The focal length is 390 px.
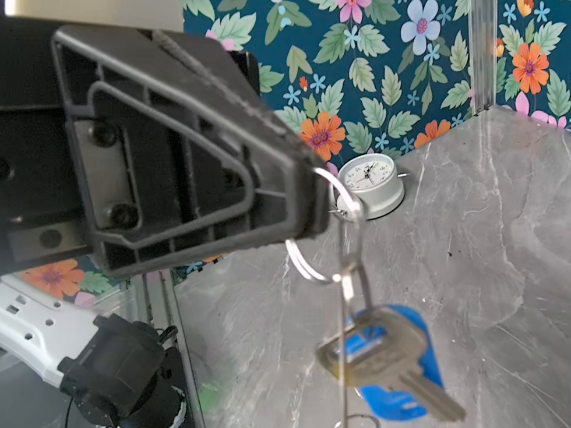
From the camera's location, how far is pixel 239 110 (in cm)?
9.4

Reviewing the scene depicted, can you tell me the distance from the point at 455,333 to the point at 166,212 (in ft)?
1.333

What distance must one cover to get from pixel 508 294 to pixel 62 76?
1.581 feet

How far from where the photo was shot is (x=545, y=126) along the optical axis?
0.675 meters

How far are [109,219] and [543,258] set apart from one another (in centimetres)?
51.5

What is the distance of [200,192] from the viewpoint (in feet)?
0.436

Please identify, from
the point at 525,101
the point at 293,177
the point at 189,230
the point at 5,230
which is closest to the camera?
the point at 293,177

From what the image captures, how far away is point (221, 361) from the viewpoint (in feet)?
1.745

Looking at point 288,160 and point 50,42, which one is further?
point 50,42

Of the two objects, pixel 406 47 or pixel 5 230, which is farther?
pixel 406 47

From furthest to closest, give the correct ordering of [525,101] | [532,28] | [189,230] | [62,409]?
1. [525,101]
2. [532,28]
3. [62,409]
4. [189,230]

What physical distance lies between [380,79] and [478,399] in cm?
58.3

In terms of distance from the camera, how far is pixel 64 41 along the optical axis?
11.3 centimetres

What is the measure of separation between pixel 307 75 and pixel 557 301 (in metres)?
0.524

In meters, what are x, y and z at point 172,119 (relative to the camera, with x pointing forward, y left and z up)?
(0.101, 0.025, 0.020)

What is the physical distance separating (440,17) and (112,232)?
0.801 metres

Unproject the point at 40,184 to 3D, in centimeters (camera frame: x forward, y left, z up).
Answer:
(12.7, 6.8, 0.7)

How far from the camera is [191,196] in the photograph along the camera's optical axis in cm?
13.2

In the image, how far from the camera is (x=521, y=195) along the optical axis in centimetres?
56.0

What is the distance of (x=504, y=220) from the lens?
53.5cm

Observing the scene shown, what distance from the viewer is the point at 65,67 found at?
116 mm

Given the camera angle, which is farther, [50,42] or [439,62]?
[439,62]

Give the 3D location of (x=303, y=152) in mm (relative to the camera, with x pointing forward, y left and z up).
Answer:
(81, -5, 11)
